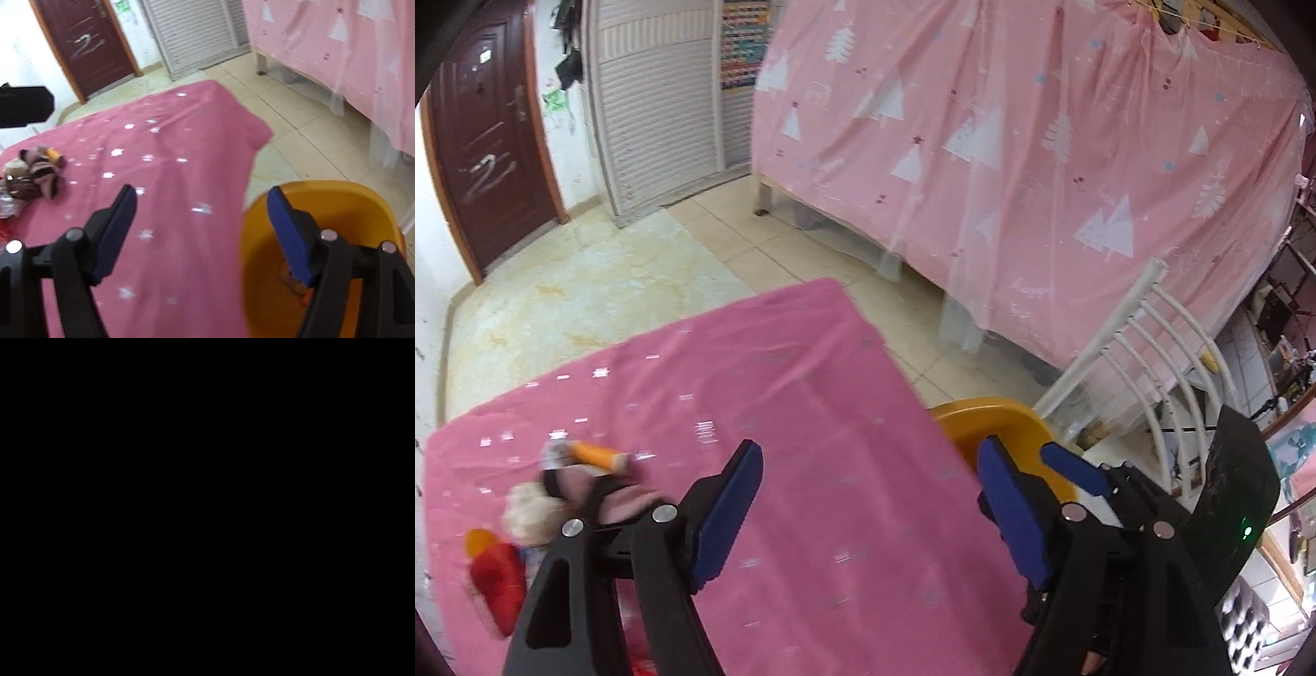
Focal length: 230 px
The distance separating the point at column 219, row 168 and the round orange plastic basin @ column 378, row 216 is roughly 225 millimetres.
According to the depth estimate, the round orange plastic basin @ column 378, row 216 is 231 millimetres from the camera.
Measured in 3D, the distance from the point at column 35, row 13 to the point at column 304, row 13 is 2744 millimetres.
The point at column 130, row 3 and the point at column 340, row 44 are 2232 millimetres apart.
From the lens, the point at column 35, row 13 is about 1548 millimetres away.
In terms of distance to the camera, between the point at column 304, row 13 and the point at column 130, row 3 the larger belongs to the point at column 130, row 3.
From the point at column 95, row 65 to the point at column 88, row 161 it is 2685 millimetres.
